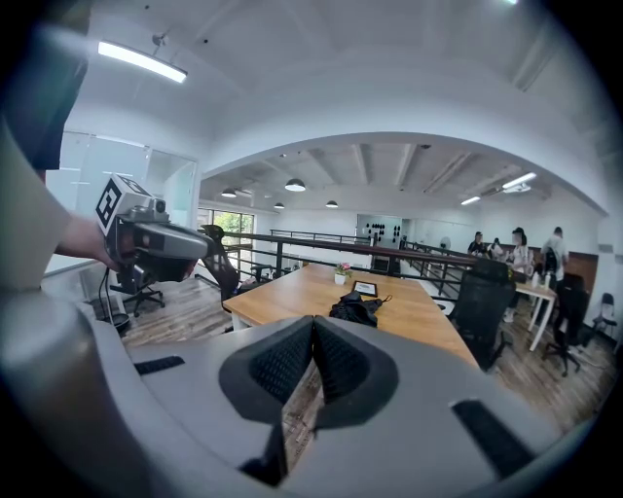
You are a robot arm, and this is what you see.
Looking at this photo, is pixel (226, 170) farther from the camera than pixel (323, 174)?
No
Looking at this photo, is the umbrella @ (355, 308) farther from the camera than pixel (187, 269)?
Yes
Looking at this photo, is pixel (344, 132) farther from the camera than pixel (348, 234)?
No
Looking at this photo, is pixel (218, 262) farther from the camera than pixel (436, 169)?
No
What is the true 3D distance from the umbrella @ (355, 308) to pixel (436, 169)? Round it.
5.4m
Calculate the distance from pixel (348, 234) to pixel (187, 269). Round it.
6.5m
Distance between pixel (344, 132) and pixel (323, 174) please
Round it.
4.3m
